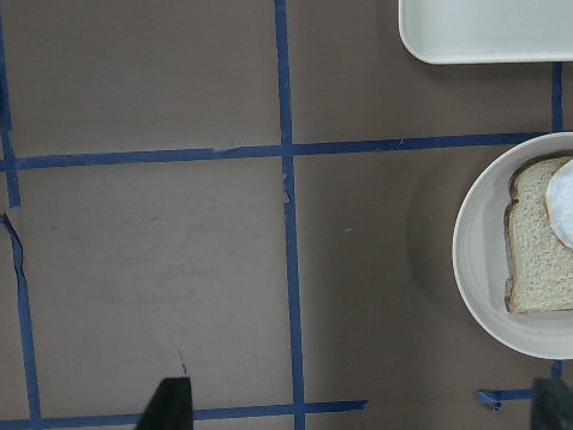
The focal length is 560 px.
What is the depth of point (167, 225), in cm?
49.4
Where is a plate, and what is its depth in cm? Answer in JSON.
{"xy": [568, 334], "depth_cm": 50.1}
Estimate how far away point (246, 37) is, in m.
0.479
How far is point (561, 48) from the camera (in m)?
0.486
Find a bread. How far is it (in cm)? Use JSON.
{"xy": [553, 279], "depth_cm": 48.8}
